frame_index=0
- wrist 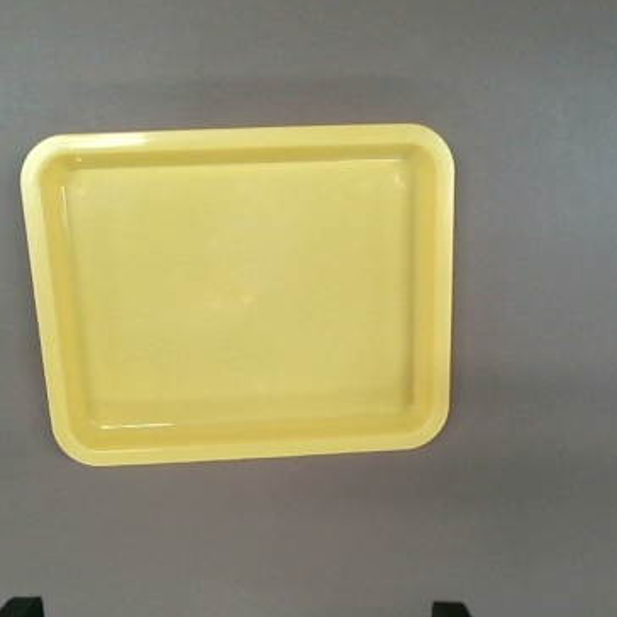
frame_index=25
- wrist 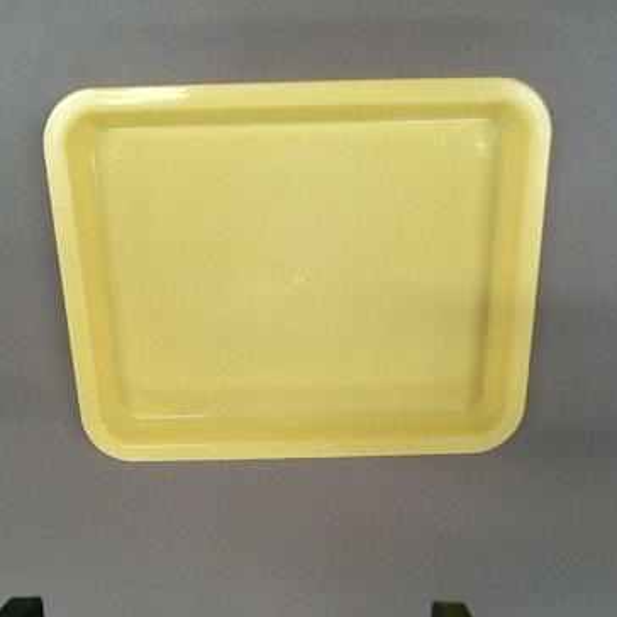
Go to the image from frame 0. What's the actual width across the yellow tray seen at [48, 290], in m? 0.332 m
